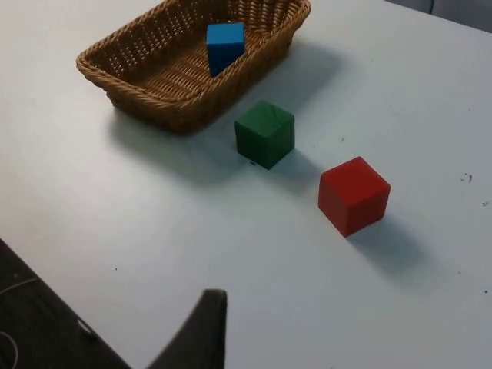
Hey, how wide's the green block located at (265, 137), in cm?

around 7 cm

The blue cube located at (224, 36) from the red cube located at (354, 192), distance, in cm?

around 30 cm

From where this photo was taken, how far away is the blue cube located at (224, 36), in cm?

around 61 cm

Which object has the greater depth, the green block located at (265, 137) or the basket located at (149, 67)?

the basket

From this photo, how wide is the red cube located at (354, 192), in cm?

around 7 cm

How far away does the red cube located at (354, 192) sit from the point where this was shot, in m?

around 0.44 m

